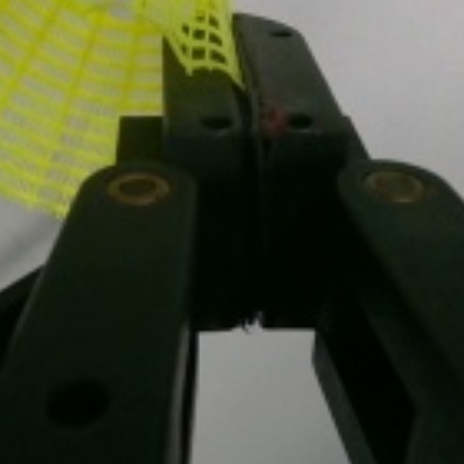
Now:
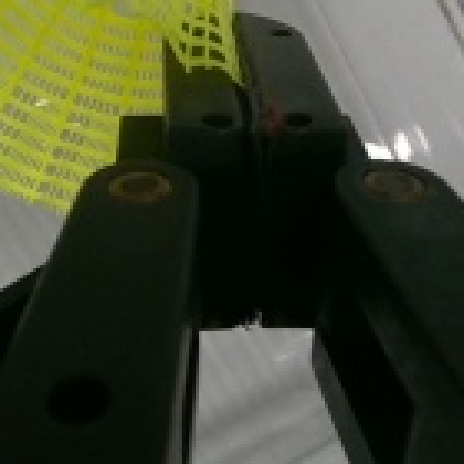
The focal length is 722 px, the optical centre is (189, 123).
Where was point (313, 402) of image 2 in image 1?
hidden
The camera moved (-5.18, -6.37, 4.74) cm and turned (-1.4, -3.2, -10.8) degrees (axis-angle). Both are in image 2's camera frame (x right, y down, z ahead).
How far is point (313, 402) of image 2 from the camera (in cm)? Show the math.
Match in image 1: hidden, so can't triangulate
Depth ≈ 21.0 cm
